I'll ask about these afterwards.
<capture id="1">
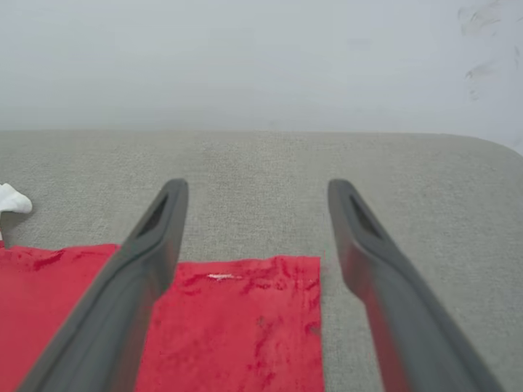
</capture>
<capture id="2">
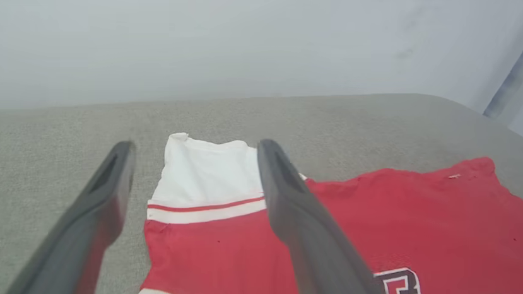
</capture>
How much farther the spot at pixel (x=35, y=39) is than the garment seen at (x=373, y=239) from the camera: 18.1 centimeters.
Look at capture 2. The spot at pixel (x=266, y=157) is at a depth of 9.7 centimeters.
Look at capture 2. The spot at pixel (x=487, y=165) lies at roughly 45.8 centimeters from the camera.
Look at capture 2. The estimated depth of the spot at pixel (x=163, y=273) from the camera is 22.8 centimeters.
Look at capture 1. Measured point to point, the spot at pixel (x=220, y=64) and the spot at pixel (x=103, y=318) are 60.3 centimeters apart.
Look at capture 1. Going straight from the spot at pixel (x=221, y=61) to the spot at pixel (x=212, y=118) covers 11.4 centimeters.
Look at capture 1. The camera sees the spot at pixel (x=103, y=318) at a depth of 6.8 centimeters.
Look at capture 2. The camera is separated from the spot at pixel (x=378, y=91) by 92.3 centimeters.
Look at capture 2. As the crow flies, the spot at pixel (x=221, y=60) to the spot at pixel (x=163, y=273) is 52.5 centimeters.
